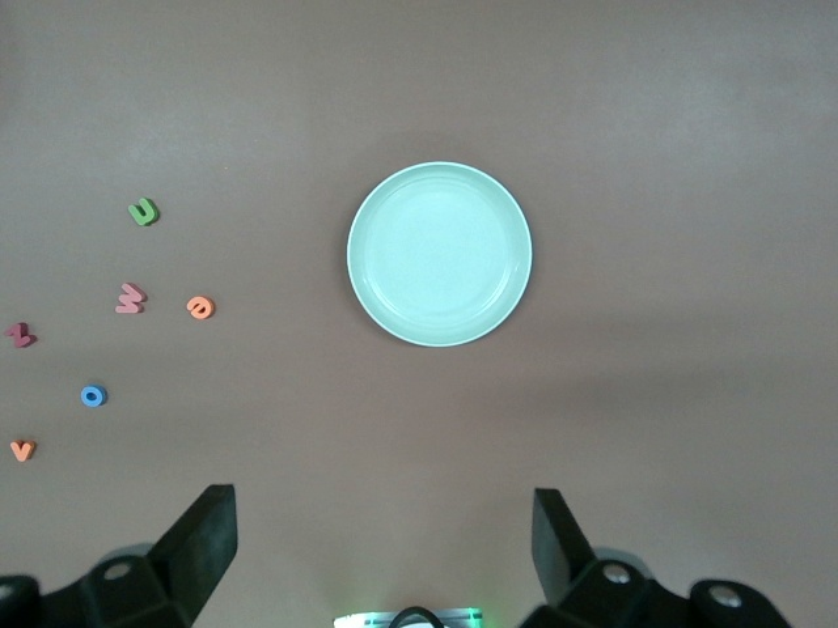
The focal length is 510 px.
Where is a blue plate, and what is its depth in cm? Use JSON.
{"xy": [440, 245], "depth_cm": 55.8}
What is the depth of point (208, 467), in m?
0.618
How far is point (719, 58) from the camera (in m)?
0.529
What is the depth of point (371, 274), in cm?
55.9
